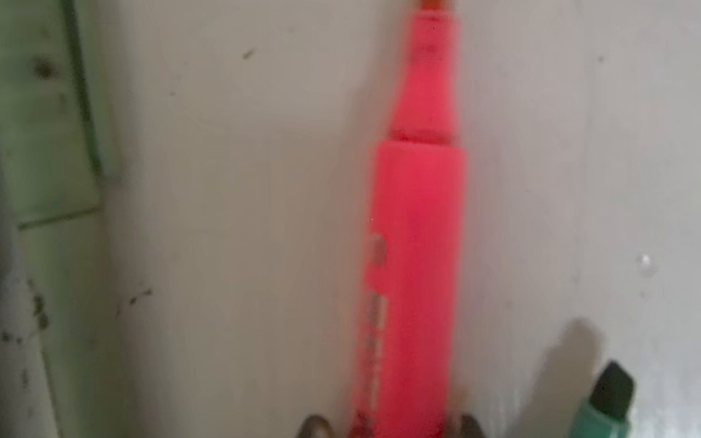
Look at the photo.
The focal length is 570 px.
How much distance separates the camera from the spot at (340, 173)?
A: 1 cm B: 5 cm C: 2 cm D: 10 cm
D: 10 cm
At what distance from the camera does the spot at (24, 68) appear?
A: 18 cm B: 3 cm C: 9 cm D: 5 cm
C: 9 cm
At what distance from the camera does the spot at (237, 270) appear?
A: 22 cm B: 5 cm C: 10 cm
C: 10 cm
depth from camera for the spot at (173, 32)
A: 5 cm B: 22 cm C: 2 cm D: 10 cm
D: 10 cm
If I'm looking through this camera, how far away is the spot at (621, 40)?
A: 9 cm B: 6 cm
A: 9 cm
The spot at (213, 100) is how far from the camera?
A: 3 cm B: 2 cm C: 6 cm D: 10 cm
D: 10 cm
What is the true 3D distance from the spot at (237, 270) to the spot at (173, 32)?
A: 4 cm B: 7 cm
A: 4 cm
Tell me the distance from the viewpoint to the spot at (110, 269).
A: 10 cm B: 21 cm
A: 10 cm
